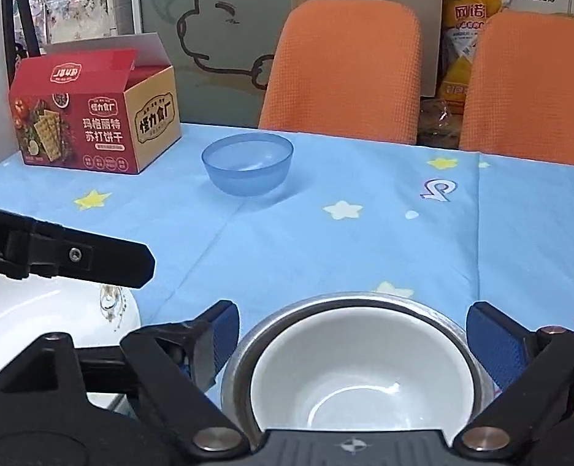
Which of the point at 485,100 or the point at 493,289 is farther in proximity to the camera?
the point at 485,100

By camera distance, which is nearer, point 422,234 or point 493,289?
point 493,289

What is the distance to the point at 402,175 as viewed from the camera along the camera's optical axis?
1.649 ft

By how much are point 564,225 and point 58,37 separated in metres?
2.21

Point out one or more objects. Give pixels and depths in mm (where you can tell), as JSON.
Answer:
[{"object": "steel bowl", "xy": [240, 359]}, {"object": "table", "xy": [540, 236], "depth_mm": 385}, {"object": "white plate", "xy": [19, 341]}]

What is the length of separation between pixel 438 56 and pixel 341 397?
114.6 centimetres

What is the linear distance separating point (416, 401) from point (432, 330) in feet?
0.15

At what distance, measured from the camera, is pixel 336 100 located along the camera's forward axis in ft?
3.20

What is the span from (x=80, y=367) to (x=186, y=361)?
29mm

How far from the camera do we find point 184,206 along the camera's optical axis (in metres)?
0.48

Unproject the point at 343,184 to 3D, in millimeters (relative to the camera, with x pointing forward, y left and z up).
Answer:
(499, -62, 53)

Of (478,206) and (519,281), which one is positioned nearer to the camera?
(519,281)

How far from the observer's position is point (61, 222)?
465 millimetres

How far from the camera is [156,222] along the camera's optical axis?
45.7 cm

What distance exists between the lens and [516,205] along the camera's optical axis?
1.430 ft

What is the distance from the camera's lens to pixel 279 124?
104.3 centimetres

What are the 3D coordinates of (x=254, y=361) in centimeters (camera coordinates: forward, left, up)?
(24.6, 1.9, -7.1)

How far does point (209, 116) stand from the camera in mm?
1780
